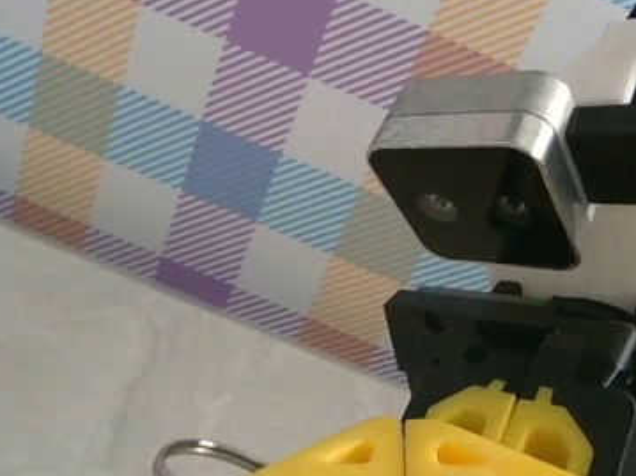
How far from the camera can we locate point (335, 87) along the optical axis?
672 mm

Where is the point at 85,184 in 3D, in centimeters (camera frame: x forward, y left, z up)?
(78.9, 25.0, 6.0)

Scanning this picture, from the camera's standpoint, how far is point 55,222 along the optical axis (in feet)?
2.69

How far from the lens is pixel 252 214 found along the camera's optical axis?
75.9cm

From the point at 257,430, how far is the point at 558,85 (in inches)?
21.31

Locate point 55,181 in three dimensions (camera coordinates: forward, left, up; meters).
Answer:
(0.796, 0.284, 0.064)

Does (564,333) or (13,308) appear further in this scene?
(13,308)

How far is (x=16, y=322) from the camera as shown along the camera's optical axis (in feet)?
2.12

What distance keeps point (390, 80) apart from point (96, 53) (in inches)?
11.69

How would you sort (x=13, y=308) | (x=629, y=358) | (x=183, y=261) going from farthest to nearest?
(x=183, y=261)
(x=13, y=308)
(x=629, y=358)

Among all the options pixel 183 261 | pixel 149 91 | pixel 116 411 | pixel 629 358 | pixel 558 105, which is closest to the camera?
pixel 558 105

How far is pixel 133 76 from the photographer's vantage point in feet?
2.35

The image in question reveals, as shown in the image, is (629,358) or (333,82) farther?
(333,82)

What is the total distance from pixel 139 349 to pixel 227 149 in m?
0.21

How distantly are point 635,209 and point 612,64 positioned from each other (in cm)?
3.5

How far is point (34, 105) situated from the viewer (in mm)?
757

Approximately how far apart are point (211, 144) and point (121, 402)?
10.58 inches

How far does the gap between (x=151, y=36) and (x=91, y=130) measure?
12.9 centimetres

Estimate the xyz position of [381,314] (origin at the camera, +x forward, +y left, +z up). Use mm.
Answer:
(778, -72, -84)

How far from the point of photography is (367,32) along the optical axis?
0.64 metres

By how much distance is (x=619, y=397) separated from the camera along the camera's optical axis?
14.4cm

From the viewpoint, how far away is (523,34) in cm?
60.6
